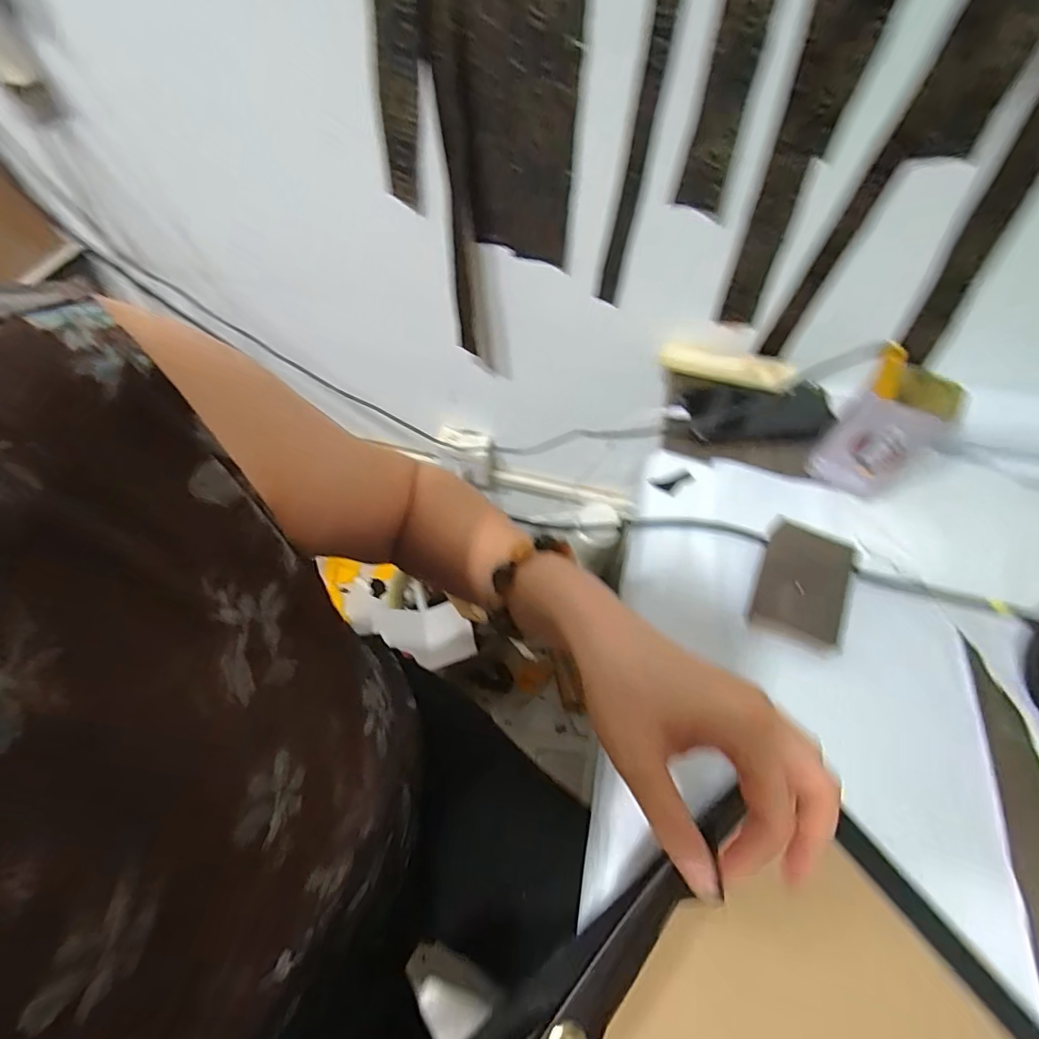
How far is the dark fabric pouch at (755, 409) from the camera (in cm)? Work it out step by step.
Edges: (689, 415), (832, 411)
Actual span ≈ 16.1 cm
Span in pixels = √((832 - 689)² + (415 - 411)²) = 143 px
Focal length ≈ 500 px
Distance = focal length · actual span / span in pixels = 500 · 16.1 / 143 = 56.3 cm
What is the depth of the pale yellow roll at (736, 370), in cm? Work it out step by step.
Edges: (659, 361), (798, 382)
Actual span ≈ 16.6 cm
Span in pixels = √((798 - 659)² + (382 - 361)²) = 141 px
Distance = focal length · actual span / span in pixels = 500 · 16.6 / 141 = 58.9 cm
